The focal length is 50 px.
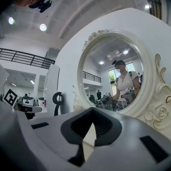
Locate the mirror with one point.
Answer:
[112, 77]

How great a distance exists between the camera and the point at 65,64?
955 millimetres

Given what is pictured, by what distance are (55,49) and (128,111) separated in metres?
5.813

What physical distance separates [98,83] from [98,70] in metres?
0.100

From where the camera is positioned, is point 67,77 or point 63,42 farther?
point 63,42

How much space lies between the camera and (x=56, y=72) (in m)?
1.261

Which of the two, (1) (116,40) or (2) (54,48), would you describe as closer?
(1) (116,40)

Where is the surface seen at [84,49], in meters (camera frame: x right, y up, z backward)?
(-0.017, 0.343, -0.429)

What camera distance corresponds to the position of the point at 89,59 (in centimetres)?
42.4

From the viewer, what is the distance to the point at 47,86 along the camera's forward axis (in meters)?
1.054

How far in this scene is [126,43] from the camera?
0.174m

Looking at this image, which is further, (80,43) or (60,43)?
(60,43)

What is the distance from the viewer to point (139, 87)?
0.450 feet

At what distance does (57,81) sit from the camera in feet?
4.102

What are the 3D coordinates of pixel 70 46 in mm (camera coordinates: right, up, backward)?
(-368, 880, -987)

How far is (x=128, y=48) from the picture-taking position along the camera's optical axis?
0.177 m

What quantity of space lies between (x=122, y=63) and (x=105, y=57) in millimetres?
130

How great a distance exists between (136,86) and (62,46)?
231.75 inches
